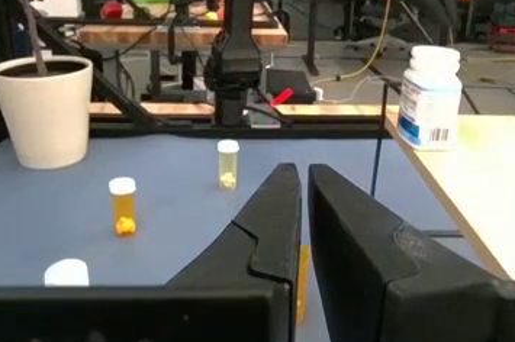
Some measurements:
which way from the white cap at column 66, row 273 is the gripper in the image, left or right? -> Right.
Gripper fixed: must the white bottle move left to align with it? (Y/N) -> Y.
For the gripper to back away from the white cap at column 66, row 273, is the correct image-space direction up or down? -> Up.
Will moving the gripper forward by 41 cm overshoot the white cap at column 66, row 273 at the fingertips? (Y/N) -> Y.
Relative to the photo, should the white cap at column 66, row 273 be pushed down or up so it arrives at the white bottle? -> Up.
